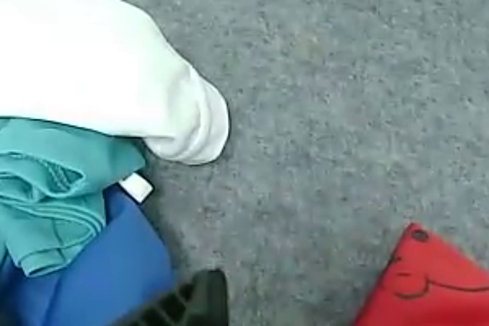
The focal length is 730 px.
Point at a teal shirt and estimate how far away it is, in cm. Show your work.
Location: (22, 188)
Edges: (18, 266), (31, 120)
Size in pixels = √((31 − 18)² + (266 − 120)²) = 147 px
Real size ≈ 6.3 cm
Depth = focal length × real size ÷ size in pixels = 730 × 6.3 ÷ 147 = 31.3 cm
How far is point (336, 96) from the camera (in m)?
0.446
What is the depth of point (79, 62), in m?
0.328
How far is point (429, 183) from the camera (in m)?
0.433
